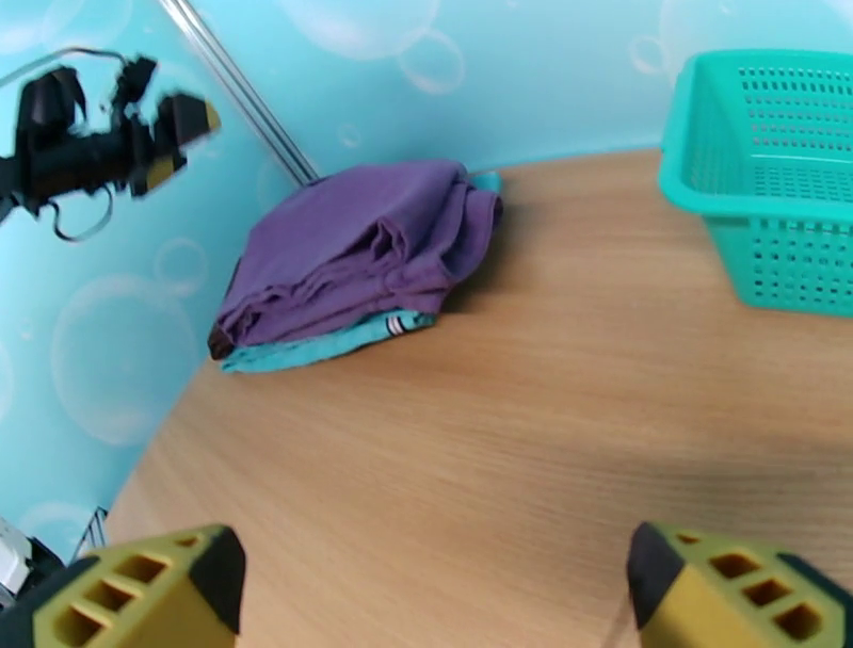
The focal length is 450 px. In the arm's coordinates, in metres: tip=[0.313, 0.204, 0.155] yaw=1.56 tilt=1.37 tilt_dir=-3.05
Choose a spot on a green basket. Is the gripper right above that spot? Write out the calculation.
Green basket: pixel (756, 160)
Going straight down, the gripper lands at: (577, 635)
Gap right in the image ≈ 0.271 m
Gap up in the image ≈ 0.298 m
Image right, in the arm's axes = (cos(yaw), sin(yaw)) = (cos(1.56), sin(1.56)) = (0.011, 1.000)
Image up, in the arm's axes = (-sin(yaw), cos(yaw)) = (-1.000, 0.011)
Move = gap right * image right + gap up * image up = 0.271 * (0.011, 1.000) + 0.298 * (-1.000, 0.011) = (-0.295, 0.274) m
Target = tip + move = (0.313, 0.204) + (-0.295, 0.274) = (0.018, 0.478) m
Length of the move = sqrt((-0.295)^2 + 0.274^2) = 0.403 m
Lined up (within 0.02 m)? 0.403 >= 0.02, so no
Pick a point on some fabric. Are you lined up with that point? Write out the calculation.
Fabric: pixel (371, 239)
Going straight down, the gripper lands at: (577, 635)
Gap right in the image ≈ -0.090 m
Gap up in the image ≈ 0.306 m
Image right, in the arm's axes = (cos(yaw), sin(yaw)) = (cos(1.56), sin(1.56)) = (0.011, 1.000)
Image up, in the arm's axes = (-sin(yaw), cos(yaw)) = (-1.000, 0.011)
Move = gap right * image right + gap up * image up = -0.090 * (0.011, 1.000) + 0.306 * (-1.000, 0.011) = (-0.307, -0.087) m
Target = tip + move = (0.313, 0.204) + (-0.307, -0.087) = (0.006, 0.117) m
Length of the move = sqrt((-0.307)^2 + (-0.087)^2) = 0.319 m
Lined up (within 0.02 m)? 0.319 >= 0.02, so no
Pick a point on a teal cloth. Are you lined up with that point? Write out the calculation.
Teal cloth: pixel (273, 356)
Going straight down, the gripper lands at: (577, 635)
Gap right in the image ≈ -0.270 m
Gap up in the image ≈ 0.316 m
Image right, in the arm's axes = (cos(yaw), sin(yaw)) = (cos(1.56), sin(1.56)) = (0.011, 1.000)
Image up, in the arm's axes = (-sin(yaw), cos(yaw)) = (-1.000, 0.011)
Move = gap right * image right + gap up * image up = -0.270 * (0.011, 1.000) + 0.316 * (-1.000, 0.011) = (-0.319, -0.267) m
Target = tip + move = (0.313, 0.204) + (-0.319, -0.267) = (-0.006, -0.063) m
Length of the move = sqrt((-0.319)^2 + (-0.267)^2) = 0.416 m
Lined up (within 0.02 m)? 0.416 >= 0.02, so no
